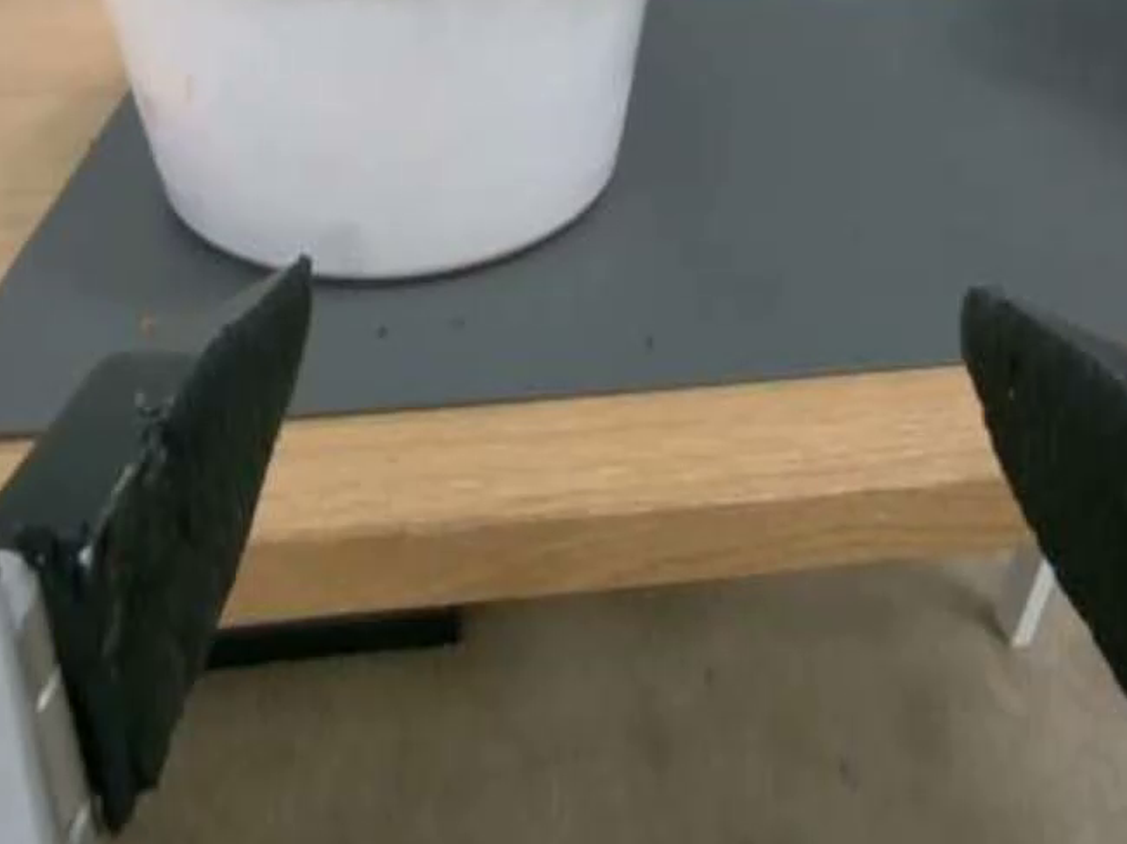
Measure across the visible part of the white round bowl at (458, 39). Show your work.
True size ≈ 18.1 cm
Endpoints: (123, 56), (639, 30)
Size in pixels = √((639 − 123)² + (56 − 30)²) = 517 px
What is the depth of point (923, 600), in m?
1.250
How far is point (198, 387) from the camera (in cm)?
9.6
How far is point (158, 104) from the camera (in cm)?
28.7
